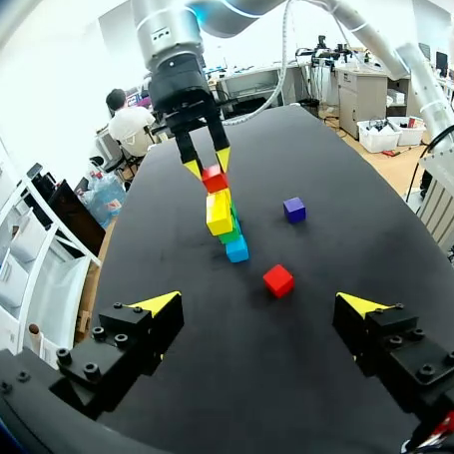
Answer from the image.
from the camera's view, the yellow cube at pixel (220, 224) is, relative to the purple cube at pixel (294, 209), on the left.
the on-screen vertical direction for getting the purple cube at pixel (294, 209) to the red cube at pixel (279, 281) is down
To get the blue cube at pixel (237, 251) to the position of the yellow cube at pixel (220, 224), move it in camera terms 23 millimetres to the left, 44 millimetres up and 30 millimetres back.
